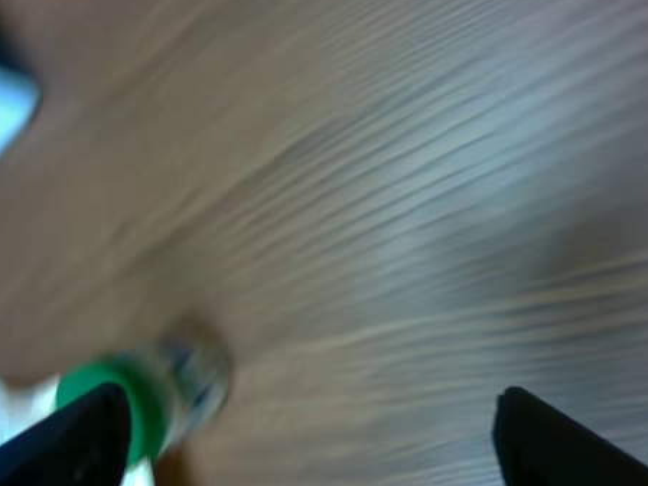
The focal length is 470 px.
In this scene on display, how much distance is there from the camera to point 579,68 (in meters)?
0.217

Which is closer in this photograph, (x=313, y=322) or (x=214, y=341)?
(x=313, y=322)

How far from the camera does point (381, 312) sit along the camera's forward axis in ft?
0.886

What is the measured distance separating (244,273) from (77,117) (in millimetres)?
180

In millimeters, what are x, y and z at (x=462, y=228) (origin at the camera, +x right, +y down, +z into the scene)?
(73, -8, 247)

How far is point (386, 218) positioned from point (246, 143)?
3.95 inches

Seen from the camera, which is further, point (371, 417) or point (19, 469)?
point (371, 417)

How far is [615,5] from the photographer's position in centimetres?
20.9

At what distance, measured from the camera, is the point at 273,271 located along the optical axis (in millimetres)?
295

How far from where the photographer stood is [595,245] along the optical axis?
22.4cm

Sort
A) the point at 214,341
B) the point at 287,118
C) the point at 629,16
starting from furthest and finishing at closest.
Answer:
1. the point at 214,341
2. the point at 287,118
3. the point at 629,16

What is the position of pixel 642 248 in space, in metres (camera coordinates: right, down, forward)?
(0.147, 0.003, 0.217)

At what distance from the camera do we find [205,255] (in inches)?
12.35

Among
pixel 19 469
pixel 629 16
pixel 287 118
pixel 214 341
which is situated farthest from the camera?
pixel 214 341

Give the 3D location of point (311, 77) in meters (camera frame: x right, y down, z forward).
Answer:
(-0.008, -0.096, 0.269)

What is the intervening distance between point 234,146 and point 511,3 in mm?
172

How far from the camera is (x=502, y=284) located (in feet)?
0.797

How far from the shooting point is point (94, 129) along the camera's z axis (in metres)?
0.339

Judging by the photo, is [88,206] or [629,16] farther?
[88,206]

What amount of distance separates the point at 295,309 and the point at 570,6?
0.705ft

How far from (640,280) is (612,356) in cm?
3.9

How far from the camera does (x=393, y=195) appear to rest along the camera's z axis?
25.9 centimetres
